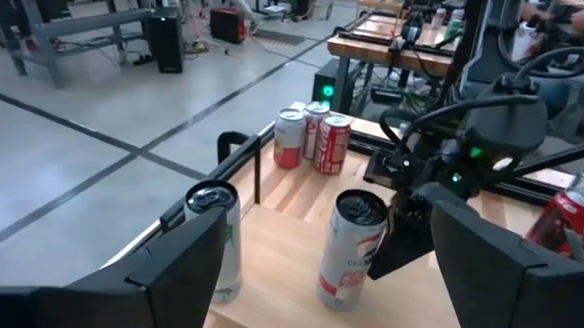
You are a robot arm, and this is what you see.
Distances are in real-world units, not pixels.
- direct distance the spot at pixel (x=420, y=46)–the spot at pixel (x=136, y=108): 7.7ft
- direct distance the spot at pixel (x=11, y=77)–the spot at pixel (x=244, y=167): 12.2ft
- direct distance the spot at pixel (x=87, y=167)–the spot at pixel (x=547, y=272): 8.0ft
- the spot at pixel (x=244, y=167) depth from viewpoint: 2.4ft
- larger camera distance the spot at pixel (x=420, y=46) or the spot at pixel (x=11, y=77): the spot at pixel (x=11, y=77)
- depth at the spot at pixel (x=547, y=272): 0.2ft
